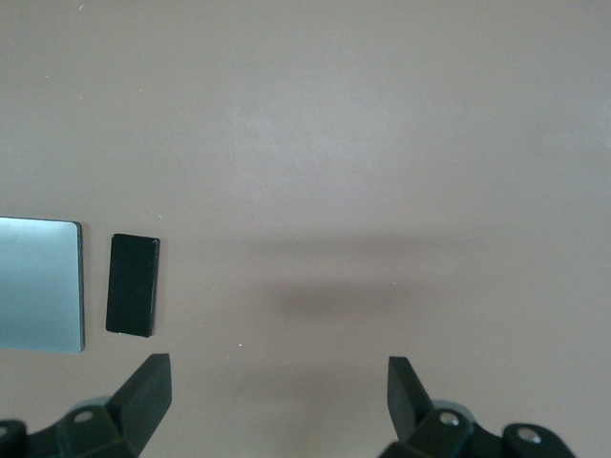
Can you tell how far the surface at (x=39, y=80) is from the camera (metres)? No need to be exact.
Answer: 0.54 m
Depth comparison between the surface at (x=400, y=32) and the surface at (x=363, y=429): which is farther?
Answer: the surface at (x=363, y=429)
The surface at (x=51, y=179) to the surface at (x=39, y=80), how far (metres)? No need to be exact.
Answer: 0.15 m
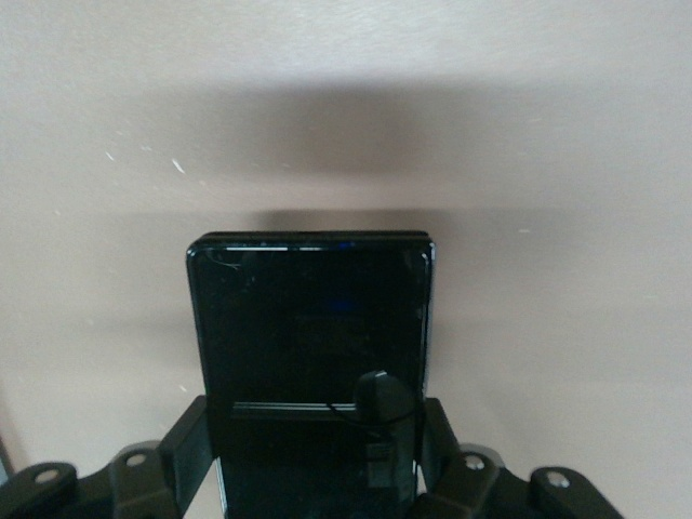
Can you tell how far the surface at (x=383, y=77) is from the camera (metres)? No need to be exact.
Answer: 0.15 m
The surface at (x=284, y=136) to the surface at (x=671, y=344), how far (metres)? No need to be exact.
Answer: 0.19 m
